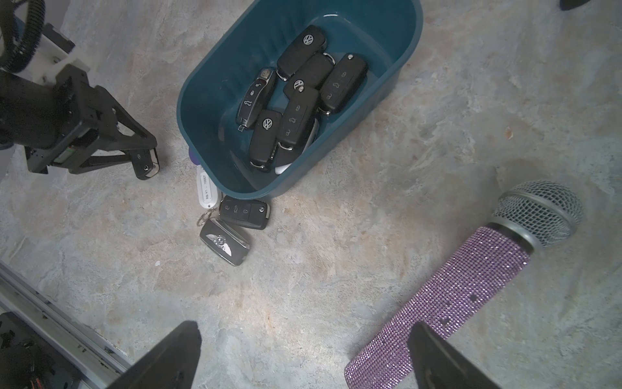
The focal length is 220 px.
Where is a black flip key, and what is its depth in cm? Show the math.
Location: (344, 80)
Opposite edges: (328, 75), (354, 92)
Size in pixels = √((354 − 328)² + (92 − 75)²) = 31 px
Actual size ≈ 3.6 cm
Distance from the camera = focal length × actual size ÷ size in pixels = 220 × 3.6 ÷ 31 = 25.5 cm
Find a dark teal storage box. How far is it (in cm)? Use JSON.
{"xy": [374, 29], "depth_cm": 26.2}
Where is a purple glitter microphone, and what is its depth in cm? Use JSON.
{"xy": [538, 212], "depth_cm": 17.0}
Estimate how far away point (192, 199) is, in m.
0.316
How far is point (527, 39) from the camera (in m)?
0.226
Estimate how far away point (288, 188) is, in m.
0.268
